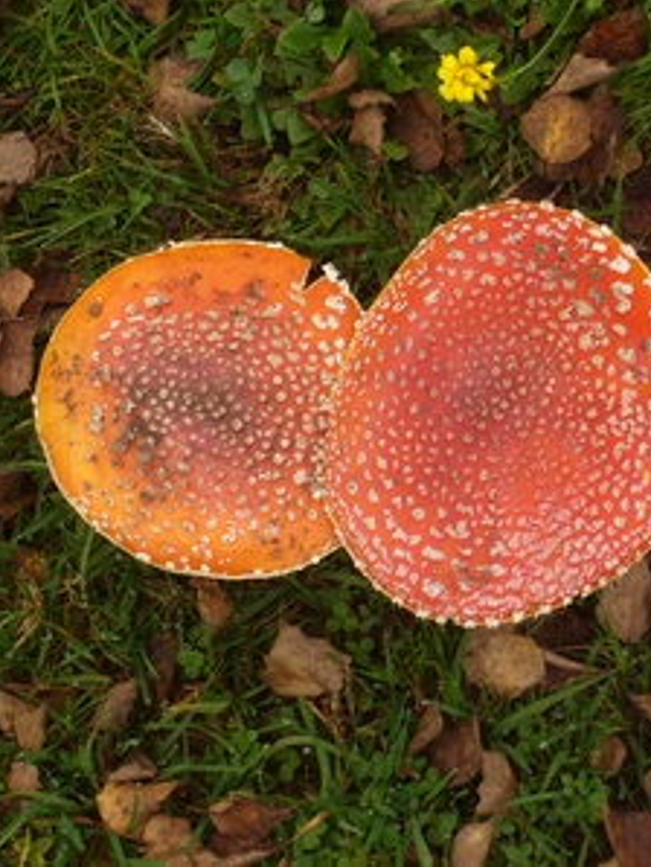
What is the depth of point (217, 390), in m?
1.402
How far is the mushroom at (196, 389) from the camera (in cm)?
145.7
